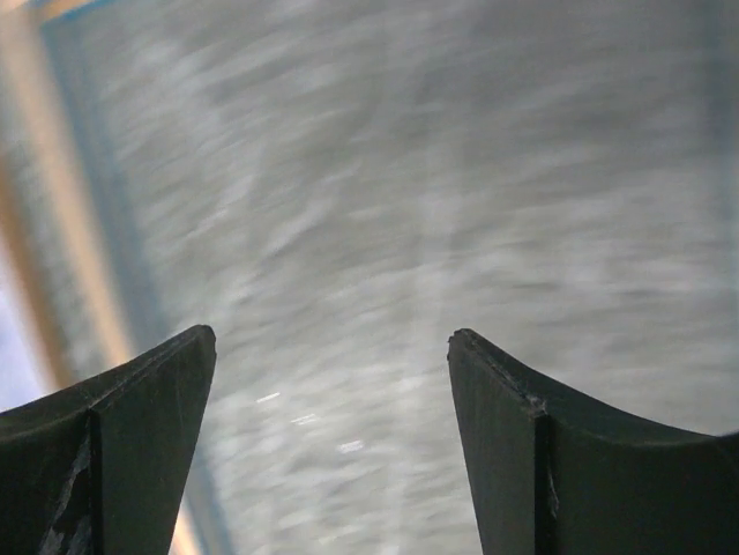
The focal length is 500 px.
Pixel (661, 219) is how far from the camera? I need it in centimetres.

Approx. 22.2 cm.

i need the depth for pixel (278, 146)
I need it in centimetres.

Approx. 24.7 cm.

How far back from the lens is pixel (299, 143)? I need it in centimetres.

Approx. 24.5 cm.

does pixel (547, 253) sit further than 40 cm away from the lens
Reply YES or NO.

NO.

Report the depth value at pixel (427, 369). I need it in centimetres.

Approx. 26.1 cm.

i need the depth for pixel (643, 436)
I need it in centimetres.

Approx. 6.8 cm.

